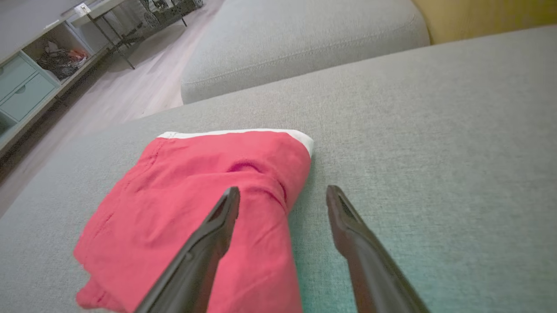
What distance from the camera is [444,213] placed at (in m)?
0.132

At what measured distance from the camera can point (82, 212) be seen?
25.2cm

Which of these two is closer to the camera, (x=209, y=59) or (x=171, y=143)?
(x=171, y=143)

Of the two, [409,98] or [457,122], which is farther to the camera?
[409,98]

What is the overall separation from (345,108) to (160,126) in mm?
265

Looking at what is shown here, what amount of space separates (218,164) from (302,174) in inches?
2.47

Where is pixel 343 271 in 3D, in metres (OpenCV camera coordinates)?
(0.040, 0.060, 0.132)

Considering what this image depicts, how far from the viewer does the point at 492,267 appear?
0.111 metres

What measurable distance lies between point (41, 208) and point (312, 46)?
51.8 centimetres

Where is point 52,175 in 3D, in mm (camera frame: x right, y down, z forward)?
(-385, 3, 350)

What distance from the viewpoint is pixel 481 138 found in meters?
0.153

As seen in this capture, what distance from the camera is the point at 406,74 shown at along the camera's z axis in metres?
0.220

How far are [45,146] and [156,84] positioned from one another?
3.150 ft

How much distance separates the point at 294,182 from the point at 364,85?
0.151m

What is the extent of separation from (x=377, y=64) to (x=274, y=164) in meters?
0.194

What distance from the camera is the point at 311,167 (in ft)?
0.599

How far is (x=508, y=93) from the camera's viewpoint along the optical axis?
0.557ft

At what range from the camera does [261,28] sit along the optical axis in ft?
1.549

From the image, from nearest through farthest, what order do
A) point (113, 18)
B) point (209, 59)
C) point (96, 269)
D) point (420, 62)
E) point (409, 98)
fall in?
point (96, 269) → point (409, 98) → point (420, 62) → point (209, 59) → point (113, 18)

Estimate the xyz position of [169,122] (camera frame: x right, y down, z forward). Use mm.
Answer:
(-163, -77, 318)

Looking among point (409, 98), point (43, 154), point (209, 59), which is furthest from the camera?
point (43, 154)

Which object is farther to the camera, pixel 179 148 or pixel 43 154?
pixel 43 154

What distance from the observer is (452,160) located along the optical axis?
0.150 metres
